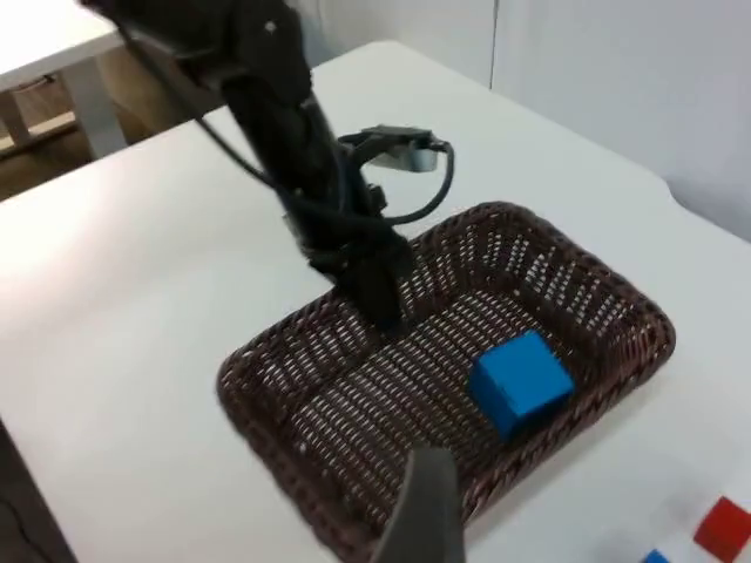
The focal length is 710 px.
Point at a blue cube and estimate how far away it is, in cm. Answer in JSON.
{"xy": [518, 378], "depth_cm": 54.4}
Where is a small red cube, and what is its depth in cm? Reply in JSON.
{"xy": [723, 533], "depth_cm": 49.1}
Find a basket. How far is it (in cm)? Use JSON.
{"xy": [332, 399], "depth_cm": 60.9}
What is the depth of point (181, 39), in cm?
42.7
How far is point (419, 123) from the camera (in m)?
0.928
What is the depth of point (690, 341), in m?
0.651
